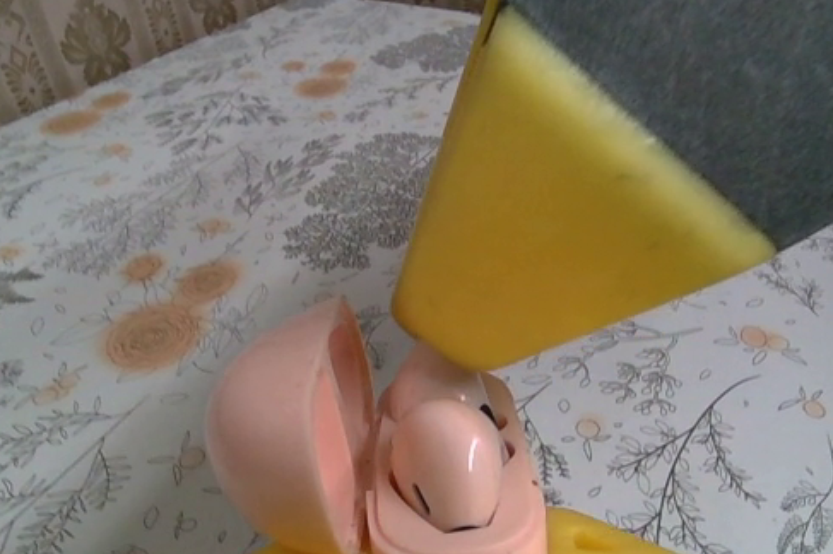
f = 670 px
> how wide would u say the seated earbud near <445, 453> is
0.012 metres
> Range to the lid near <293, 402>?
0.068 metres
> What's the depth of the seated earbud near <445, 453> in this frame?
0.072 metres
